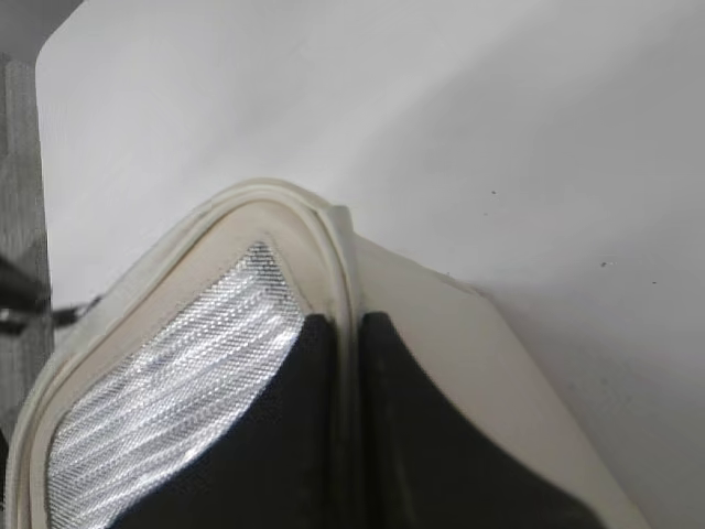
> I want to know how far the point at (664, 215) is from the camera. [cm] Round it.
20 cm.
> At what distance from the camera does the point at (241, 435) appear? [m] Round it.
0.07 m.
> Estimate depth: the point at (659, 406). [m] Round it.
0.18 m.
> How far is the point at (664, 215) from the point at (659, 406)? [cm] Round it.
7 cm.
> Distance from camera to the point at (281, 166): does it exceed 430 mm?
No.
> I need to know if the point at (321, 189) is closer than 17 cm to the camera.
No.
